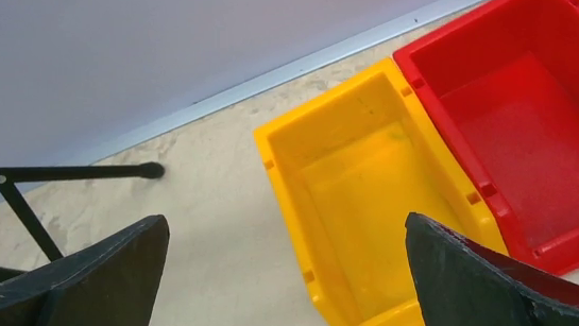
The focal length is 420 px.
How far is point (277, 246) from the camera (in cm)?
37.3
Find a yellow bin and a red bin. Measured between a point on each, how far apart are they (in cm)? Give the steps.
Yellow bin: pixel (365, 199), depth ≈ 35.7 cm
Red bin: pixel (512, 124), depth ≈ 33.2 cm
Gap in the image plane ≈ 12.8 cm
Depth gap = 35.7 - 33.2 = 2.5 cm
Total distance = √(gap in the image plane² + depth gap²) = √(12.8² + 2.5²) = 13.0 cm
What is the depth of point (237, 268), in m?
0.380
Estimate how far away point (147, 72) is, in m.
0.434
